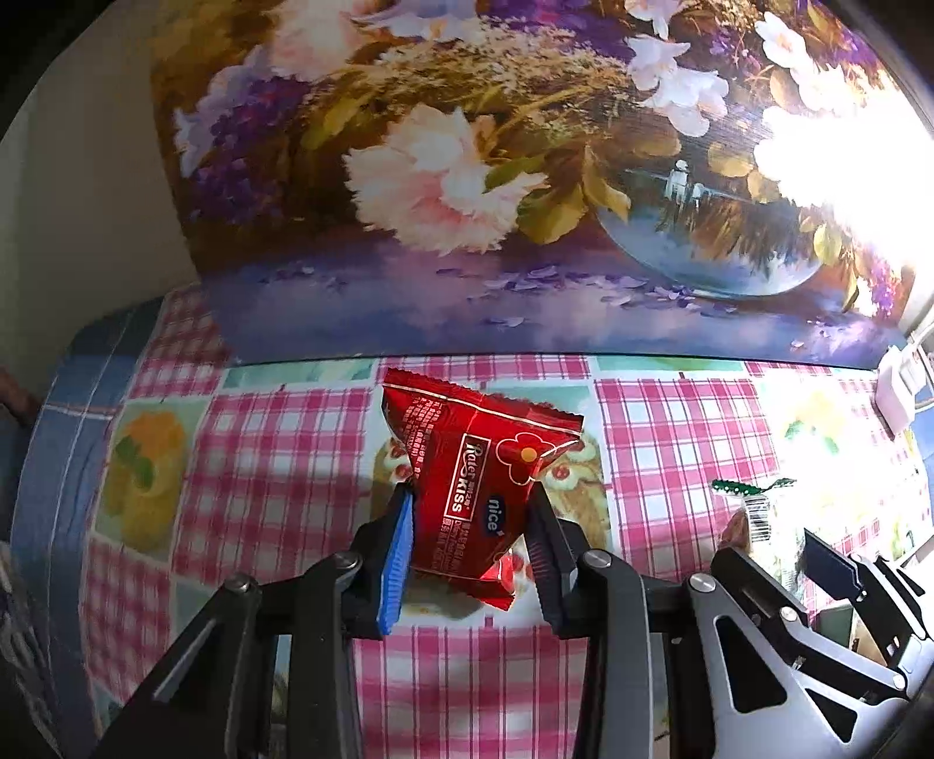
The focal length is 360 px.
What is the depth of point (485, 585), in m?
0.128
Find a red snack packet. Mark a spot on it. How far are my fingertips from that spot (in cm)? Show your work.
Where the fingertips would meet: at (465, 494), depth ~ 13.1 cm
Red snack packet: at (478, 449), depth ~ 11.7 cm
Ahead = object depth - fingertip depth = 11.7 - 13.1 = -1.4 cm
Right of the fingertips ~ 0.4 cm
Down from the fingertips ~ -1.9 cm
Straight-line distance = sqrt(ahead**2 + right**2 + down**2) = sqrt((-1.4)**2 + 0.4**2 + (-1.9)**2) = 2.4 cm
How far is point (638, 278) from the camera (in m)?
0.165
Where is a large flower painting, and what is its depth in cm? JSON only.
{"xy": [686, 177], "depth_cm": 12.2}
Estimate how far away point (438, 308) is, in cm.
18.5
